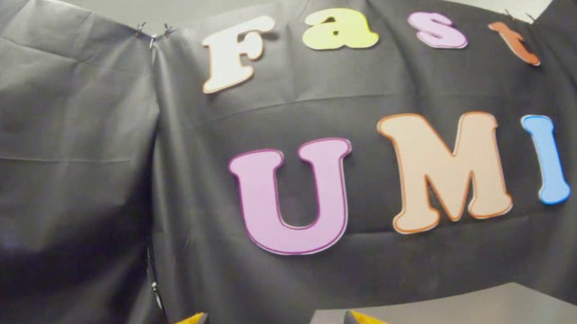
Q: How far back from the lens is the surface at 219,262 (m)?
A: 0.420 m
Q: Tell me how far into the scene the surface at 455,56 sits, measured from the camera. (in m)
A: 0.405 m
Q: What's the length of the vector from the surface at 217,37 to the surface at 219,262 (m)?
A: 0.558 m
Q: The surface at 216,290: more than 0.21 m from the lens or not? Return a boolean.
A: True
